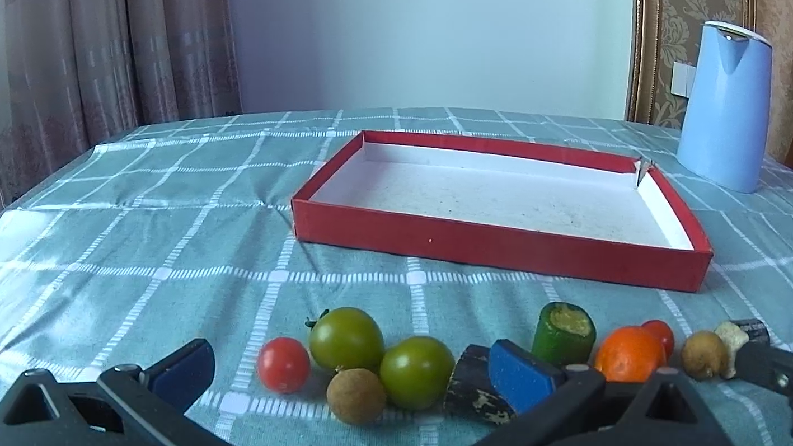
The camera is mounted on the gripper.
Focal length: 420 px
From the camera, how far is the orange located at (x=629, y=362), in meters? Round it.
0.15

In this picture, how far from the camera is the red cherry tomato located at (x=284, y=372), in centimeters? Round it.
18

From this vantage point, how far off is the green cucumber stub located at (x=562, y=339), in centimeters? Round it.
18

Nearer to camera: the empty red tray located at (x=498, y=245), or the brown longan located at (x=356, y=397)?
brown longan

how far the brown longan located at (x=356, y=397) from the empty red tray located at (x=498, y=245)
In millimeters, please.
147

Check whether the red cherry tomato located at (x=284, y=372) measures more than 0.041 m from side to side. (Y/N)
N

